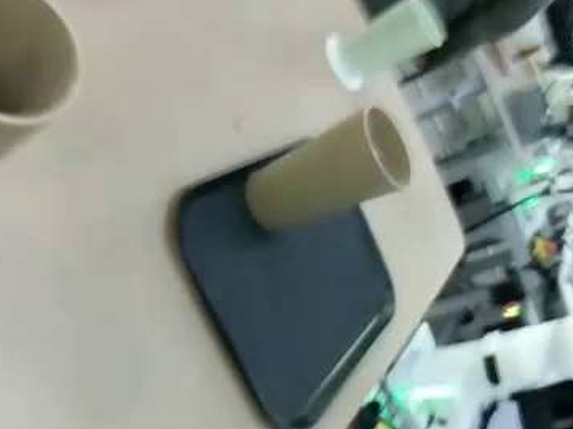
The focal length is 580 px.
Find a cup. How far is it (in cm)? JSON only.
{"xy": [355, 163], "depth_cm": 46.7}
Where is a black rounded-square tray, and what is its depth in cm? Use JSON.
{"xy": [297, 299], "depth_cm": 59.0}
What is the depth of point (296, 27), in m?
0.761
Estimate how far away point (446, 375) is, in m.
0.975
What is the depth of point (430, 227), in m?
0.903
